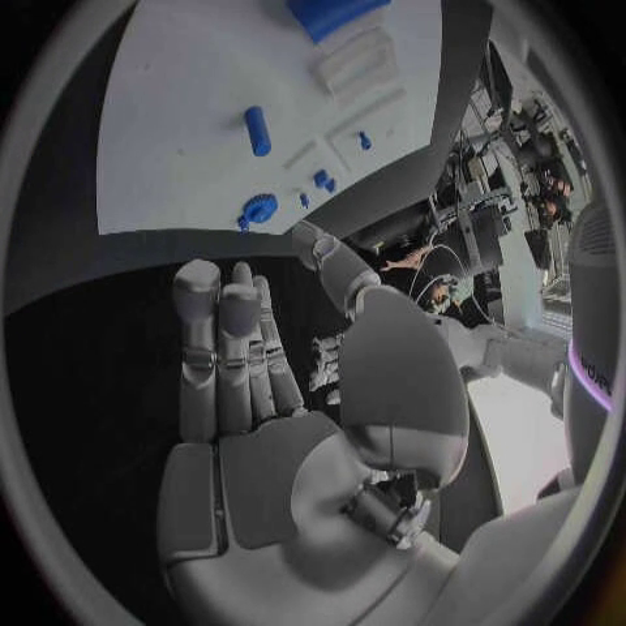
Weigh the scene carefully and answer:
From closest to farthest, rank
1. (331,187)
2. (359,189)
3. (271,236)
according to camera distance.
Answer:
(331,187) → (359,189) → (271,236)

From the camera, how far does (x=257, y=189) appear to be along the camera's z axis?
24.4cm

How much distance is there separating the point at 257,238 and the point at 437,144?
1.509 ft

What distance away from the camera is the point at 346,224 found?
62.0 centimetres

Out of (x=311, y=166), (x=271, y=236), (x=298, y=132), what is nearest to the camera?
(x=298, y=132)

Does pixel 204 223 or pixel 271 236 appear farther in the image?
pixel 271 236

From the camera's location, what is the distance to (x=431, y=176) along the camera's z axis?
373 mm

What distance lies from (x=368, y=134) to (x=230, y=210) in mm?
238

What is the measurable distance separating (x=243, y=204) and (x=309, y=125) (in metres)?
0.152

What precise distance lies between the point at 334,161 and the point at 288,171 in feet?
0.244

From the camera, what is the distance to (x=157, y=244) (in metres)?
0.238

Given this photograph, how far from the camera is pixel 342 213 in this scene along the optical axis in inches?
19.67

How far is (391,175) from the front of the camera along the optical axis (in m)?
0.339

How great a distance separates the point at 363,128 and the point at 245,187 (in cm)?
18.1

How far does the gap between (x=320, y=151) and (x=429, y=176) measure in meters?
0.391

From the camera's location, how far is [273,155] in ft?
0.629

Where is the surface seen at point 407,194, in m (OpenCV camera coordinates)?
(0.330, -0.311, 0.477)

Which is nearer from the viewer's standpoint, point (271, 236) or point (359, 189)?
point (359, 189)

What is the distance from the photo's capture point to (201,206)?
212 mm

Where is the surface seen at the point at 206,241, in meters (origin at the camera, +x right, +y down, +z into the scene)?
(-0.219, -0.120, 0.328)

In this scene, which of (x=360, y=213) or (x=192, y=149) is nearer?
(x=192, y=149)

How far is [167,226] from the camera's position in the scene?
20.2 cm

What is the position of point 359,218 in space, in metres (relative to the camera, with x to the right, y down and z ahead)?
(0.188, -0.276, 0.596)
